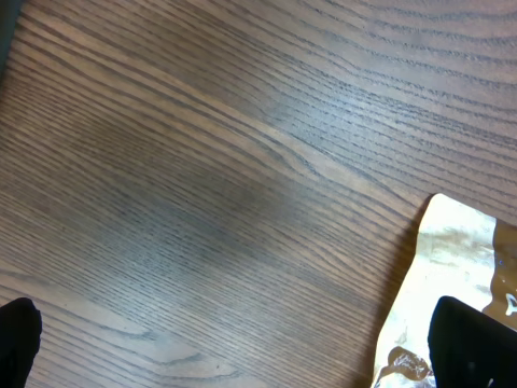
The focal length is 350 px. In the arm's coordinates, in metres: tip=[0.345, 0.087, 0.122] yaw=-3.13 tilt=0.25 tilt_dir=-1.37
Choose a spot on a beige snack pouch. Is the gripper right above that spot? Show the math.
Beige snack pouch: pixel (486, 263)
Going straight down, the gripper lands at: (232, 205)
Offset right in the image: about 0.164 m
Offset up in the image: about -0.035 m
Image right, in the arm's axes = (cos(yaw), sin(yaw)) = (cos(-3.13), sin(-3.13)) = (-1.000, -0.012)
Image up, in the arm's axes = (-sin(yaw), cos(yaw)) = (0.012, -1.000)
Move = offset right * image right + offset up * image up = 0.164 * (-1.000, -0.012) + (-0.035) * (0.012, -1.000) = (-0.164, 0.033) m
Goal = tip + move = (0.345, 0.087) + (-0.164, 0.033) = (0.181, 0.120) m
Length of the move = sqrt((-0.164)^2 + 0.033^2) = 0.167 m
Lined up (within 0.02 m)? 0.167 >= 0.02, so no
